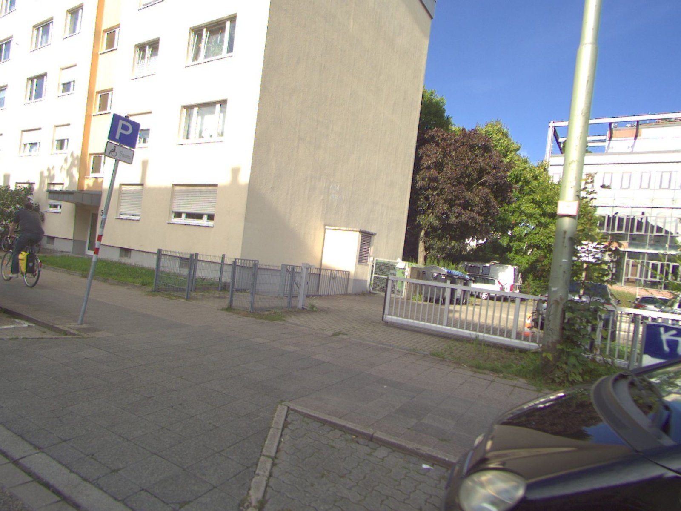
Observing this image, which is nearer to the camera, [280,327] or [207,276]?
[280,327]

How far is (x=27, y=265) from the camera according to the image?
880 cm

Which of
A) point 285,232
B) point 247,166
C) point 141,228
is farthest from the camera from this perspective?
point 141,228

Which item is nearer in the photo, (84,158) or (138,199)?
(138,199)

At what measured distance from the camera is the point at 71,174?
1932 cm

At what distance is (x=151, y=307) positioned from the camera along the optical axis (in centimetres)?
859

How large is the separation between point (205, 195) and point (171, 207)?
1750 mm

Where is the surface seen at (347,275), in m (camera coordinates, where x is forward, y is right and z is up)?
(16.18, 0.28, -0.75)

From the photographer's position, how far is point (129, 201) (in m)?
16.9

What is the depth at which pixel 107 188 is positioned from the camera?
17.6 metres

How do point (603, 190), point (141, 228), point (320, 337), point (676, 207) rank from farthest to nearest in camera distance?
point (676, 207) → point (141, 228) → point (320, 337) → point (603, 190)

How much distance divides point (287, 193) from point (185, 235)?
153 inches

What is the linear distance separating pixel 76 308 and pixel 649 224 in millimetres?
43673

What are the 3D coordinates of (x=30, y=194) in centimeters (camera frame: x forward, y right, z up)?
(2011, -1509, 287)

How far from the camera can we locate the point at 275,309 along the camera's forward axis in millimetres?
9968

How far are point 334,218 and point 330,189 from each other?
46.7 inches

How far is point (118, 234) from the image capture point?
16919mm

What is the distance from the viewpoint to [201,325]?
747cm

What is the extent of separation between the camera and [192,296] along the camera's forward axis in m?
10.9

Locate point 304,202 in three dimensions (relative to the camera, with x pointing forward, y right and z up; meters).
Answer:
(15.68, -1.34, 1.88)

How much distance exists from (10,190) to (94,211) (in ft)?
14.9

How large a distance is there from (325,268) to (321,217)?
1955 millimetres

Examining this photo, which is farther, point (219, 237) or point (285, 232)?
point (285, 232)
